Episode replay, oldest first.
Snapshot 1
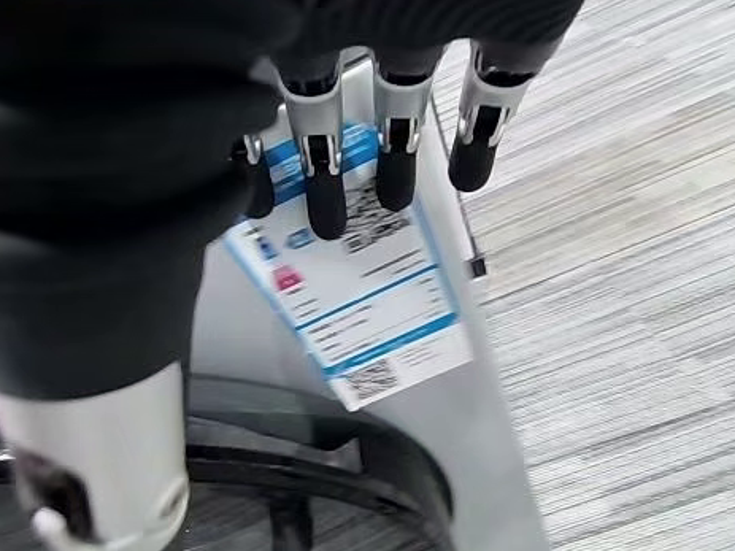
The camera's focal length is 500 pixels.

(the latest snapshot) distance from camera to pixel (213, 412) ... 9.0in
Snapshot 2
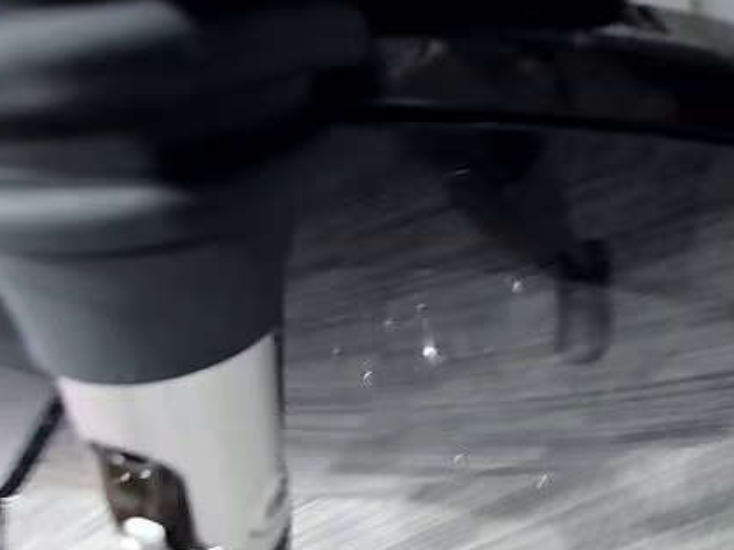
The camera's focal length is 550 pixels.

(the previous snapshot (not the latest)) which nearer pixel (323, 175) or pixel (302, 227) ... pixel (323, 175)
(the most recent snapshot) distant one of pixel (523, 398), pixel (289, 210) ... pixel (523, 398)
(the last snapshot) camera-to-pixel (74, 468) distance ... 8.8in
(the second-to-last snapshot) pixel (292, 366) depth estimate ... 9.1in
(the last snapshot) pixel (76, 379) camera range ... 2.9in
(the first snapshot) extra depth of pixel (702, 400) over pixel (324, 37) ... 21.6in
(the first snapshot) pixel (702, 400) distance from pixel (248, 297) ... 24.9in
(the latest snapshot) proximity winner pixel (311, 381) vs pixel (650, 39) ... pixel (650, 39)
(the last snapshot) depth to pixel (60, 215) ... 2.3in
